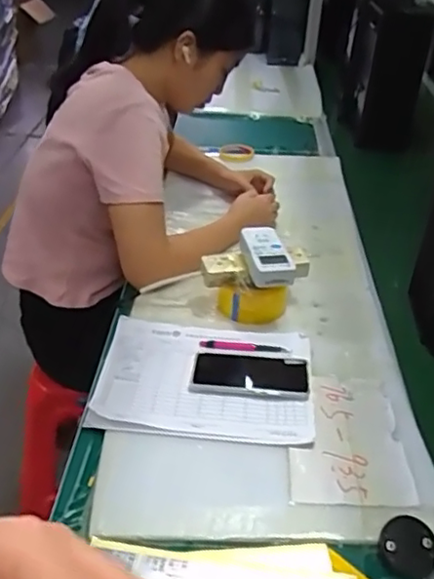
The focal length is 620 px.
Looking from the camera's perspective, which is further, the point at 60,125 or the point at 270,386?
the point at 60,125

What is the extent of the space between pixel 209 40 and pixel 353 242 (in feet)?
1.67

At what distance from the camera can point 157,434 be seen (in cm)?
79.3

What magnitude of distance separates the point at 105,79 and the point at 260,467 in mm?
660

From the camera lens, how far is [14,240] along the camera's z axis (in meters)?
1.15

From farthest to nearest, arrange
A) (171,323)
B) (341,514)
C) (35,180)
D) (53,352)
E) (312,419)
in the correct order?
(53,352), (35,180), (171,323), (312,419), (341,514)

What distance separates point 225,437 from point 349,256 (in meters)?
0.50

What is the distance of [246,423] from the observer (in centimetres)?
80.9

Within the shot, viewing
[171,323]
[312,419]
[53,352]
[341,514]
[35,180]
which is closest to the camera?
[341,514]

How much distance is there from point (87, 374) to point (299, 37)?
1.65 meters

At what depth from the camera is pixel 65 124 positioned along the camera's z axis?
107.9 centimetres

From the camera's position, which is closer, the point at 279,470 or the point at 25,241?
the point at 279,470

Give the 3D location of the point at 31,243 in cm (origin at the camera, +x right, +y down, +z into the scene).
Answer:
(-34.1, -8.6, 113.7)

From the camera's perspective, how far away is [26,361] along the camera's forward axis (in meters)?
1.98

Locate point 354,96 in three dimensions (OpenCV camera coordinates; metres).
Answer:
(0.408, -0.571, 1.793)

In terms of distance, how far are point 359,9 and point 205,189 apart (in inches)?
28.47

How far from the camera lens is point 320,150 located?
1692 mm

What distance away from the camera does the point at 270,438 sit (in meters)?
0.79

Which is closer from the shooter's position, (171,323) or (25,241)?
(171,323)

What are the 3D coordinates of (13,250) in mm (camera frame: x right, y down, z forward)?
(-383, -73, 1164)

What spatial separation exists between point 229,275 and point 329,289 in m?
0.20

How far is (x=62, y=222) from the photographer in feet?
3.64

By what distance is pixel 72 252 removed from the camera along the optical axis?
113.6 centimetres
